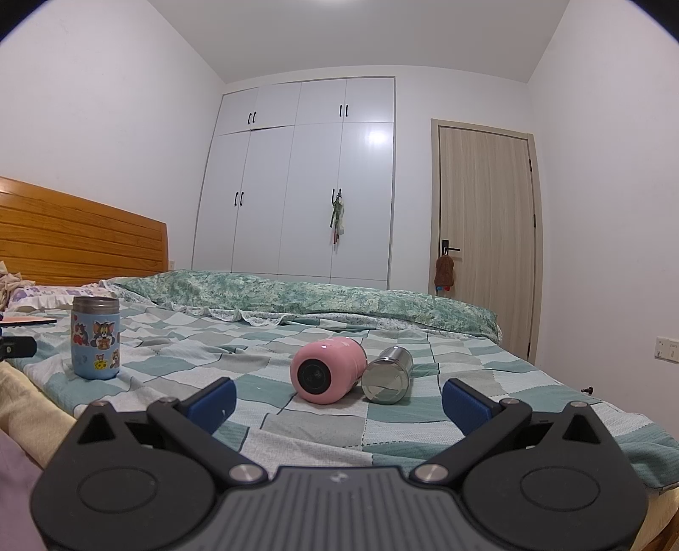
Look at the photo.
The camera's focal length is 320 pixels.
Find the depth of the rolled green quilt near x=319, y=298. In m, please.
That's 1.22 m.

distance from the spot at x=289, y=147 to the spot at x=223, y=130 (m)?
approx 0.77 m

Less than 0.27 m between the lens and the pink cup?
No

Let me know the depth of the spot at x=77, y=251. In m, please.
That's 1.30 m.

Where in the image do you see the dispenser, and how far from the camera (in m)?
I'd need a view that shows the dispenser, and this one doesn't.

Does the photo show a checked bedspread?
Yes

